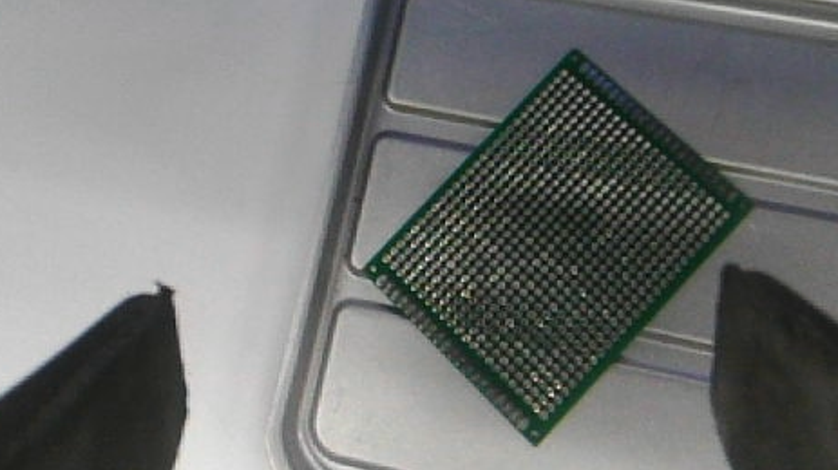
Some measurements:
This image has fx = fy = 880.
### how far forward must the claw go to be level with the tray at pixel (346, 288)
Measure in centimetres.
9.3 centimetres forward.

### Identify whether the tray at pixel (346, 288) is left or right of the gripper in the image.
Left!

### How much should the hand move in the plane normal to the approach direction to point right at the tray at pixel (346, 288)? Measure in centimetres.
2.4 centimetres left, then 4.9 centimetres down.

